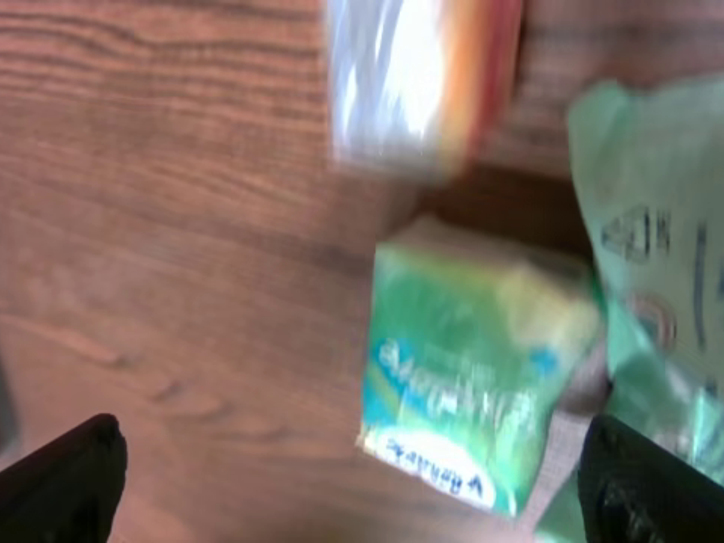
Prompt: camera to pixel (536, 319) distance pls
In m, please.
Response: 0.111

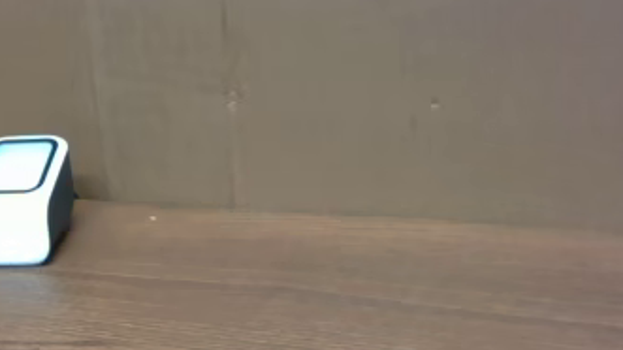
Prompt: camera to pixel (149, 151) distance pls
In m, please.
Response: 0.652

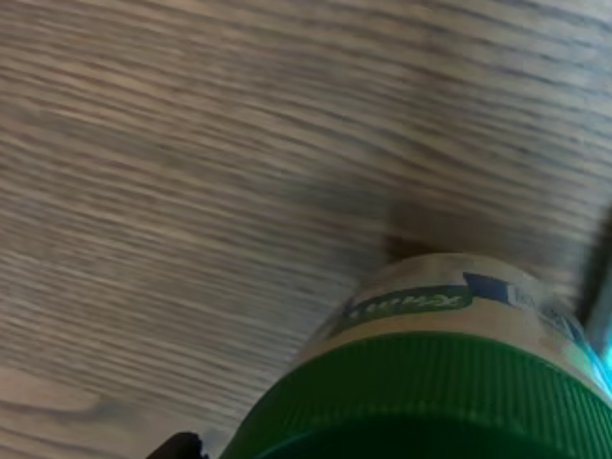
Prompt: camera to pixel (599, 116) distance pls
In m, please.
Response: 0.157

